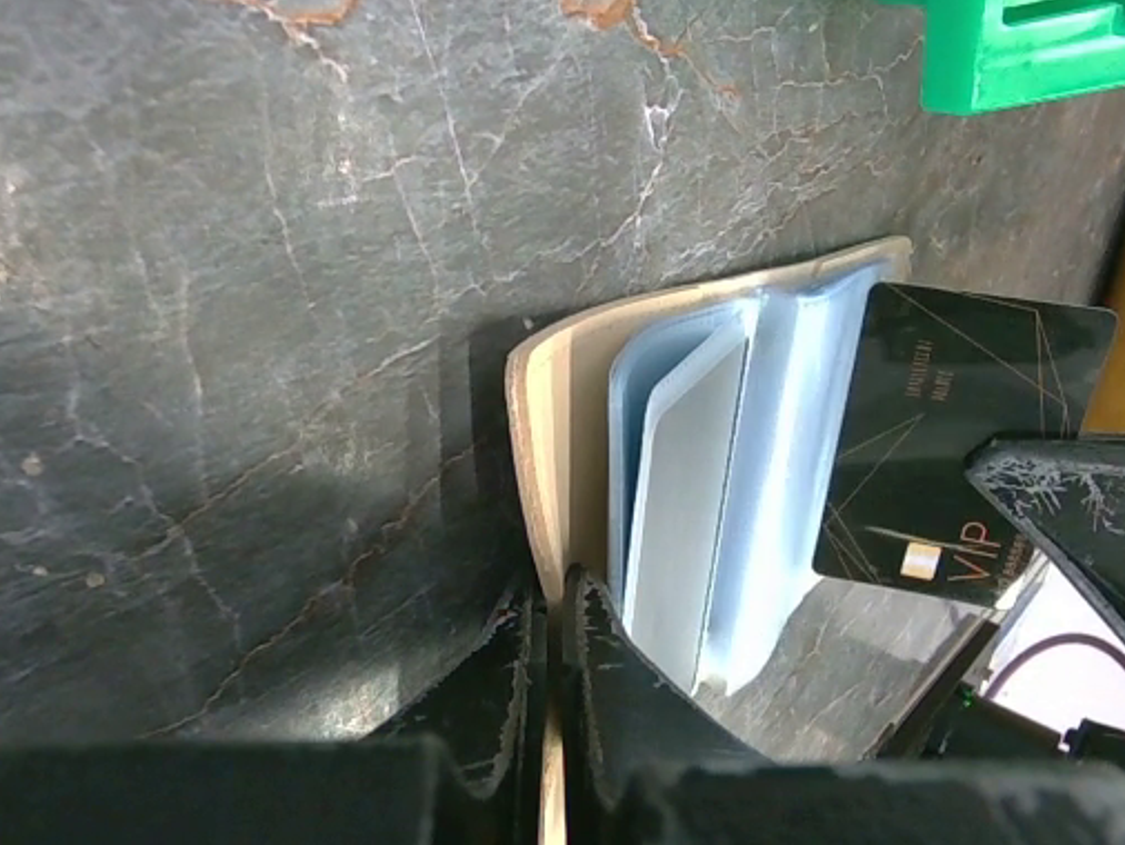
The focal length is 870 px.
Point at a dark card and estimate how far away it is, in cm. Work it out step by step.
Location: (957, 370)
Edge pixels: (933, 592), (994, 299)
Apparent span = √((994 - 933)² + (592 - 299)²) = 299 px
Real span ≈ 7.7 cm
Distance from the camera = focal length · real span / apparent span = 870 · 7.7 / 299 = 22.4 cm
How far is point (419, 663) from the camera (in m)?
0.14
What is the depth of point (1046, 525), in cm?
21.3
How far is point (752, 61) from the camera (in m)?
0.15
